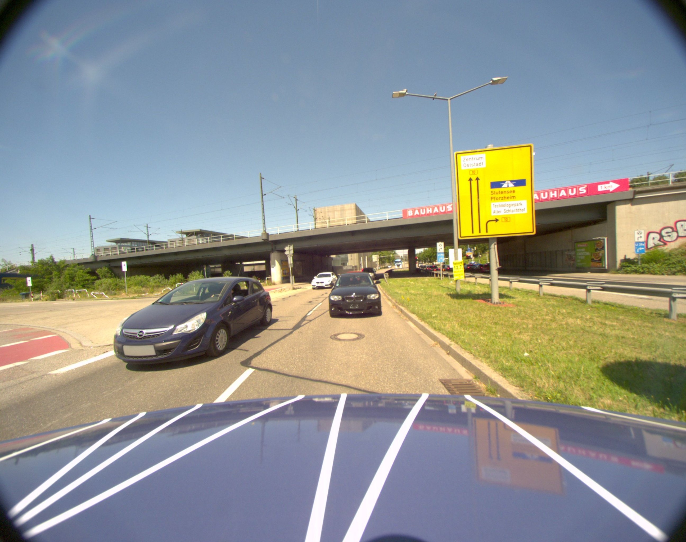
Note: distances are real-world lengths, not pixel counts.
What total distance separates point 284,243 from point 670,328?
33758mm

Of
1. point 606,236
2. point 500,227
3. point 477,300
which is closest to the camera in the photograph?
point 500,227

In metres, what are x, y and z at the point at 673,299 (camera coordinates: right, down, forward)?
(7.18, 0.56, 5.26)

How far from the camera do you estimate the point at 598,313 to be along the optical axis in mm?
6787

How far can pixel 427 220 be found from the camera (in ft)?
83.0

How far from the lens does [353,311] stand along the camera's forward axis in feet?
24.6

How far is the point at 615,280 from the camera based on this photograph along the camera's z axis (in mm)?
17760

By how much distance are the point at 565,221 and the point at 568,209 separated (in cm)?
108

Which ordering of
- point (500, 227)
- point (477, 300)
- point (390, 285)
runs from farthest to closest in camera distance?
point (390, 285) > point (477, 300) > point (500, 227)

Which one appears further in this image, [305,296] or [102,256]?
[102,256]

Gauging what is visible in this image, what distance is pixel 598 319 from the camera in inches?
241

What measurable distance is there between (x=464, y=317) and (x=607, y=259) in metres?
24.5

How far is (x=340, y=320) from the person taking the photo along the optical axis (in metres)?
7.83

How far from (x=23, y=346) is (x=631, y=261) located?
35298 mm

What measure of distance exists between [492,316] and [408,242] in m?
29.3

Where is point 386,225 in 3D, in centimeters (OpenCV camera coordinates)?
(466, -543, 2695)

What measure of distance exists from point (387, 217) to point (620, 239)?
1972 cm

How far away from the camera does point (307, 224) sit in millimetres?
30746

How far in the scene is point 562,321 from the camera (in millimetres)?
5873

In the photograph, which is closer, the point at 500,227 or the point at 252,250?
the point at 500,227

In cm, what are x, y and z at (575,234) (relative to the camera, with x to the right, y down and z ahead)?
(2392, -404, 2496)

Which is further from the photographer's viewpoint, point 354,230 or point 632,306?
point 354,230

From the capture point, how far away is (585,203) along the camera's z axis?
2060 cm
